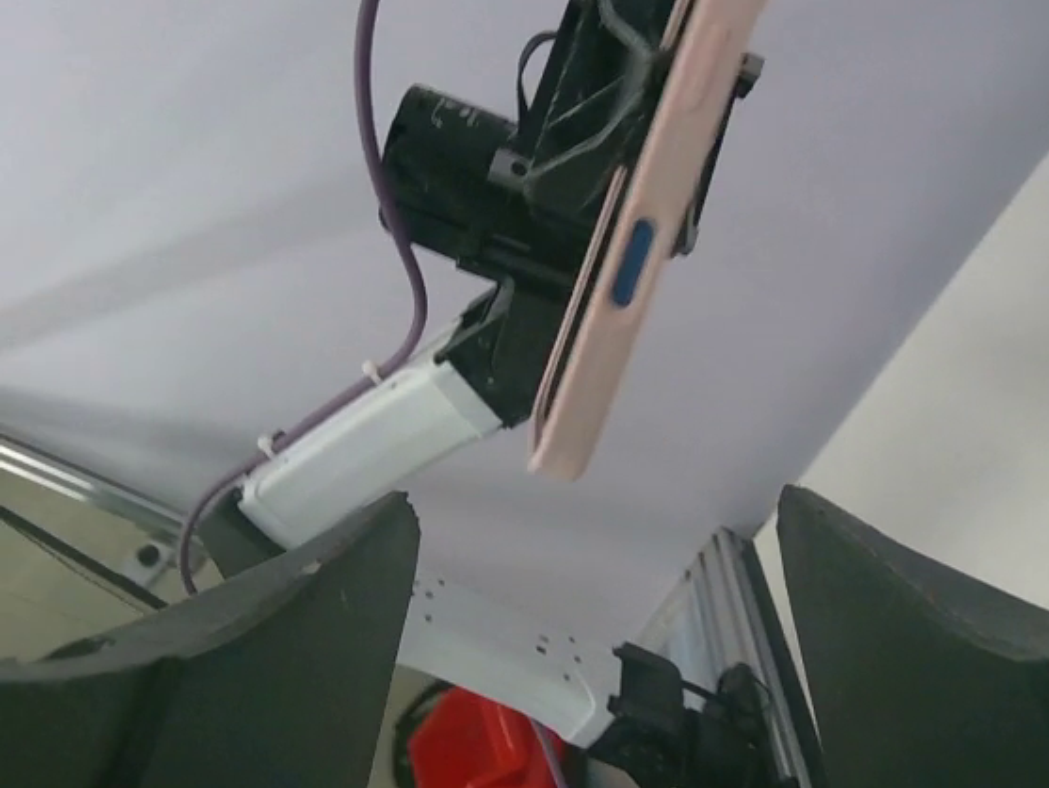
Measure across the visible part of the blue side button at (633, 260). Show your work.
Actual span: about 1.8 cm
Endpoints: (619, 303), (647, 221)
Apparent span = sqrt((647 - 619)^2 + (303 - 221)^2) = 87 px
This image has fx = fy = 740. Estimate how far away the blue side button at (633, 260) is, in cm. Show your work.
Distance from the camera = focal length * actual span / apparent span = 740 * 1.8 / 87 = 15.3 cm
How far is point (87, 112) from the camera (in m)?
0.667
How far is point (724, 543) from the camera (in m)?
0.839
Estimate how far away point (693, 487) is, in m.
0.856
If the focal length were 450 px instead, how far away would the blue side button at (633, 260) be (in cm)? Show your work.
Distance from the camera = focal length * actual span / apparent span = 450 * 1.8 / 87 = 9.3 cm
